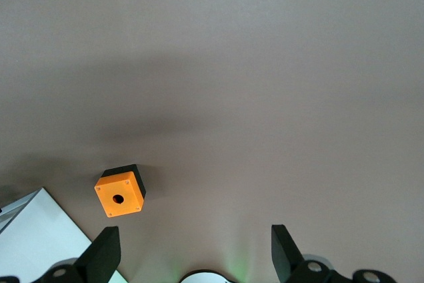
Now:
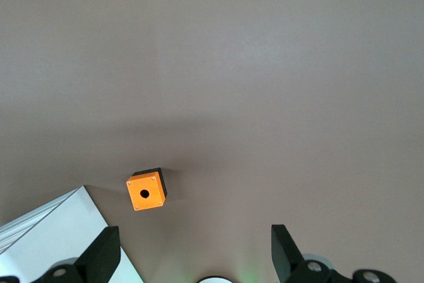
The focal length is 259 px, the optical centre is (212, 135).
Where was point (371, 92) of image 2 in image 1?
[387, 72]
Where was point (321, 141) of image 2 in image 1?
[324, 130]
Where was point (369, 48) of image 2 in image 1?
[393, 17]
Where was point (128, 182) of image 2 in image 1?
[97, 187]
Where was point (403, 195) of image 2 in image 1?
[404, 184]
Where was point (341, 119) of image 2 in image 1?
[349, 104]
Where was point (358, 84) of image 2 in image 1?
[374, 63]
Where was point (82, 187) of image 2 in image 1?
[42, 189]
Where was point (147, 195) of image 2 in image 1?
[121, 201]
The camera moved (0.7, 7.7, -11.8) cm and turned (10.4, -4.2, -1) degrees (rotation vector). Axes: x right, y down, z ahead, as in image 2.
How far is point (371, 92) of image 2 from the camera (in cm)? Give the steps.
Same point in image 1: (387, 72)
Lens distortion: small
Corrected for the turn = (387, 72) rotated by (-10.4, 4.2, 1) degrees = (412, 121)
Disparity in x = 412 - 371 = 41 px
Pixels from centre = 412 - 212 = 200 px
Depth = (focal length * move right - pixels from centre * move ahead) / disparity = (259 * 0.7 - 200 * (-11.8)) / 41 = (181.3 - (-2360)) / 41 = 2541.3 / 41 = 62.0 cm
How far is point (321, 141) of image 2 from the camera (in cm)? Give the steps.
Same point in image 1: (324, 130)
Lens distortion: small
Corrected for the turn = (324, 130) rotated by (-10.4, 4.2, 1) degrees = (349, 180)
Disparity in y = 180 - 141 = 39 px
Pixels from centre = 180 - 135 = 45 px
Depth = (focal length * move down - pixels from centre * move ahead) / disparity = (259 * 7.7 - 45 * (-11.8)) / 39 = (1994.3 - (-531)) / 39 = 2525.3 / 39 = 64.8 cm
